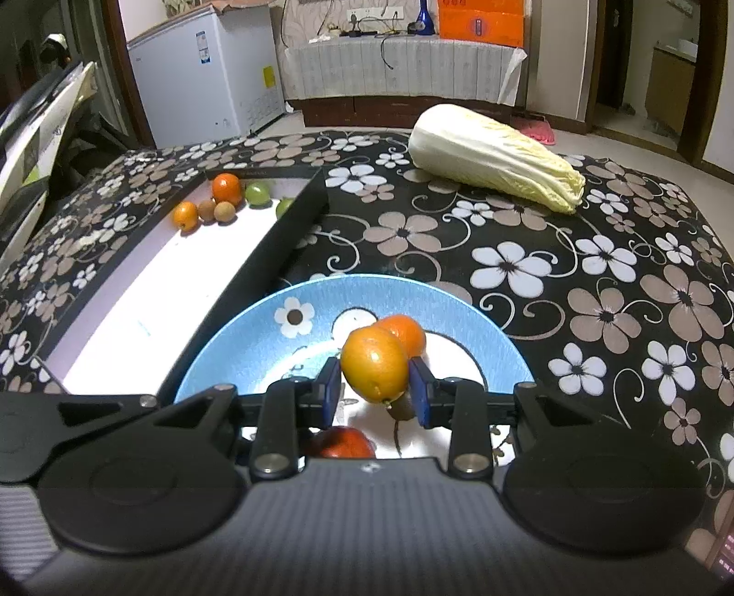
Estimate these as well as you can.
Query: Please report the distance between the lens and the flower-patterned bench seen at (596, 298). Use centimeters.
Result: 24.6
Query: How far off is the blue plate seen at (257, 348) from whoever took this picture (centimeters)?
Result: 21.9
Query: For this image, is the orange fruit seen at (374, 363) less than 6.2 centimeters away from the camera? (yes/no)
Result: no
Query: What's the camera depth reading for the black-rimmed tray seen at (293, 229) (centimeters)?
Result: 30.3
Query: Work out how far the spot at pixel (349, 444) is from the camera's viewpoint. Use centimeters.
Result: 12.8
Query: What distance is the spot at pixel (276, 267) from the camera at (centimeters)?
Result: 28.3
